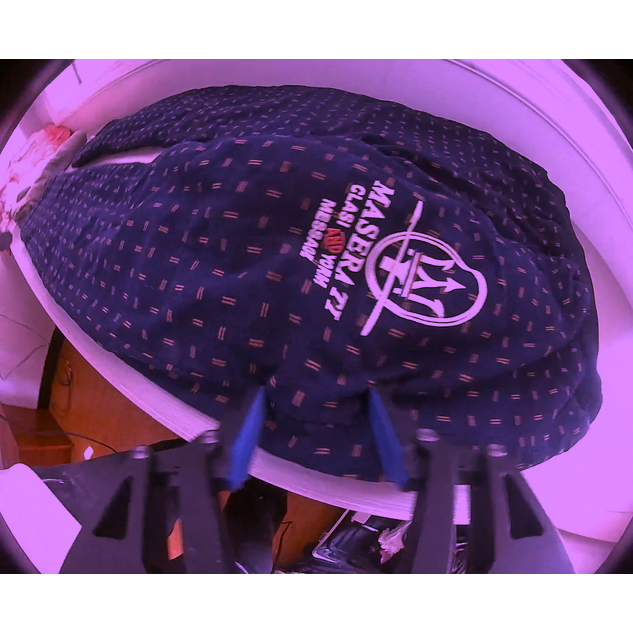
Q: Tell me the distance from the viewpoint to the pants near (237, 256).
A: 9.4 cm.
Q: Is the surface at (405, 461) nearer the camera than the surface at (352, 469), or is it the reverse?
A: The surface at (405, 461).
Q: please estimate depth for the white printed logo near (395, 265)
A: 9.4 cm.
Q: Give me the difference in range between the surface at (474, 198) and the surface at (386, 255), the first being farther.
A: 2.7 cm.
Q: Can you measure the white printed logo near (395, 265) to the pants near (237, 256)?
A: 6.5 cm.
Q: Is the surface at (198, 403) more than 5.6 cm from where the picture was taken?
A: Yes.
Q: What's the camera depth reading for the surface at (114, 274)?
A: 9.5 cm.
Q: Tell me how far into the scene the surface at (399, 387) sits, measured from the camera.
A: 9.4 cm.
